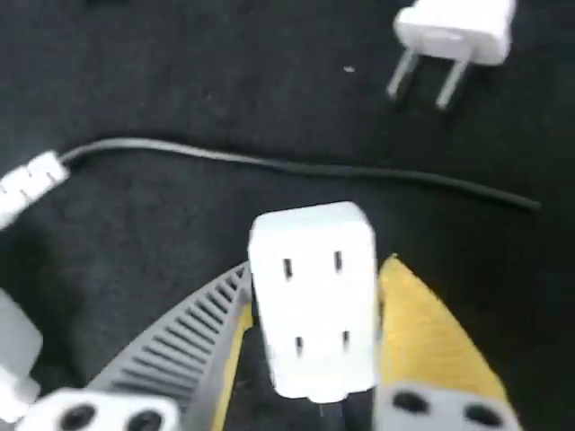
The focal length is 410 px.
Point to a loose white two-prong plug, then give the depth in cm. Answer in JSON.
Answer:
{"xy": [455, 30], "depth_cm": 9.1}

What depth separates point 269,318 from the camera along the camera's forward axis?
0.102 m

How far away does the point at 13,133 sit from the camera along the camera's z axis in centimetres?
10.7

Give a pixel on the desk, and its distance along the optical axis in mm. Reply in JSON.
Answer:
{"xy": [162, 80], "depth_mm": 105}

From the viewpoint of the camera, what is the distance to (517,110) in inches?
4.37

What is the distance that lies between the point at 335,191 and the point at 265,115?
0.094 ft

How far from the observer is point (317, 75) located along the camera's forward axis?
107 millimetres

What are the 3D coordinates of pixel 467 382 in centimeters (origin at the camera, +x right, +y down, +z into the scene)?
(3.7, 3.4, 8.0)

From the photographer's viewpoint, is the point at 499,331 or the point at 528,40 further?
the point at 499,331

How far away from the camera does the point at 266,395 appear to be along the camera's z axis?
0.426 ft

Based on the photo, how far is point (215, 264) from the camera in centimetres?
11.8

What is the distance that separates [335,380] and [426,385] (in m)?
0.033

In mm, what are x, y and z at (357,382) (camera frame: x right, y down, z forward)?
(21, 45, 107)

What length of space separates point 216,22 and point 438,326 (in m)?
0.091

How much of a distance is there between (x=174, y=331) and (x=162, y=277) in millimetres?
28

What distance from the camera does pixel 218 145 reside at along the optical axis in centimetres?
11.0

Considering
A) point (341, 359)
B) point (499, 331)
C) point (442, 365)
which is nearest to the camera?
point (442, 365)

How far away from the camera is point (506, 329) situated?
0.127 metres

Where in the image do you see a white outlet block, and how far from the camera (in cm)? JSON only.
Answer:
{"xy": [314, 311], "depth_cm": 10.1}

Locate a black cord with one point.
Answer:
(296, 167)

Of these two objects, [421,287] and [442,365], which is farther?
[421,287]
